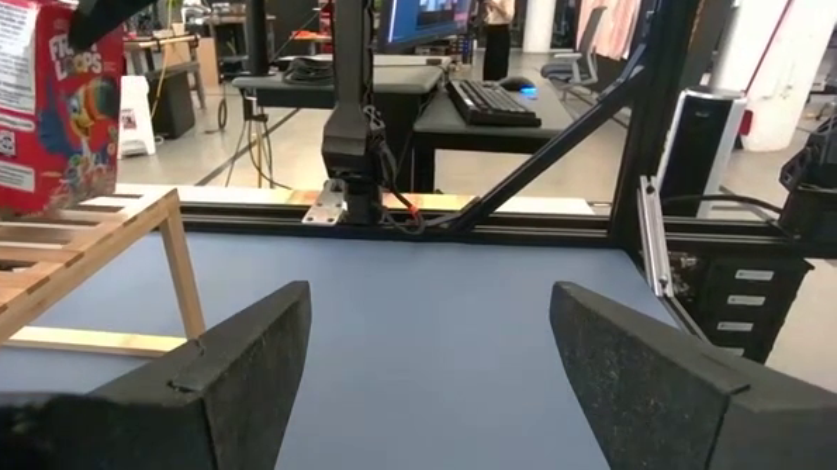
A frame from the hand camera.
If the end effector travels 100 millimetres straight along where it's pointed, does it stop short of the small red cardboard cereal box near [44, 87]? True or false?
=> true
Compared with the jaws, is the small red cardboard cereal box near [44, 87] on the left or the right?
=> left
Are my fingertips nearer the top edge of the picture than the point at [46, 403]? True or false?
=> true
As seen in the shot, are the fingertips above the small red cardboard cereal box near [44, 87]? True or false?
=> false
